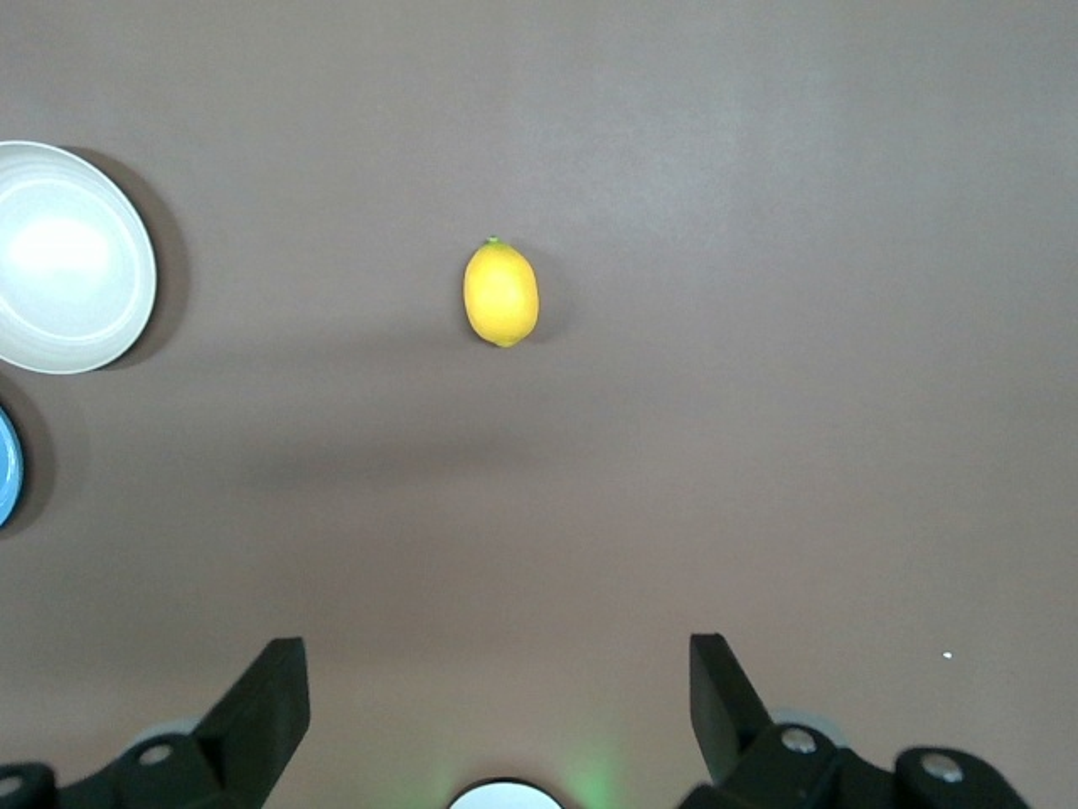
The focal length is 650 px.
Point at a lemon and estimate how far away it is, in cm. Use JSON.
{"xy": [499, 277], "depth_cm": 52.8}
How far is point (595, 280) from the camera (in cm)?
58.5
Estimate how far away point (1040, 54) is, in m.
0.53
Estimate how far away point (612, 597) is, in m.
0.66
